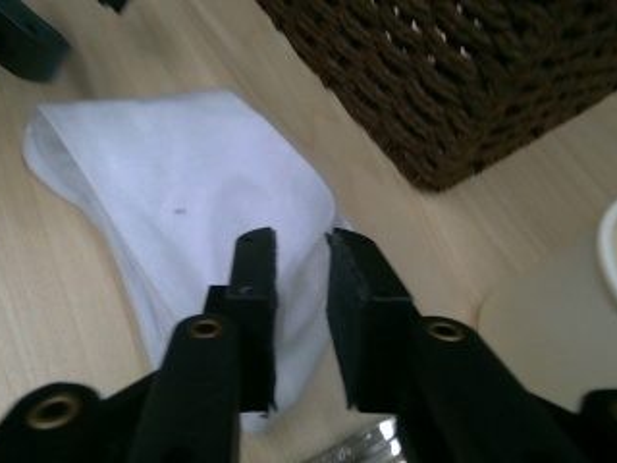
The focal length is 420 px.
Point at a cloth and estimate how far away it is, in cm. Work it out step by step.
Position in the image: (176, 168)
Edges: (126, 282), (310, 168)
Span in pixels = sqrt((310 - 126)^2 + (282 - 168)^2) = 216 px
Real span ≈ 9.0 cm
Distance from the camera = focal length * real span / span in pixels = 420 * 9.0 / 216 = 17.5 cm
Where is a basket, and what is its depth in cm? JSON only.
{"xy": [457, 76], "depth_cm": 15.8}
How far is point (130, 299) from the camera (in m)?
0.170
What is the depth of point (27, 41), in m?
0.140
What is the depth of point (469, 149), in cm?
17.2
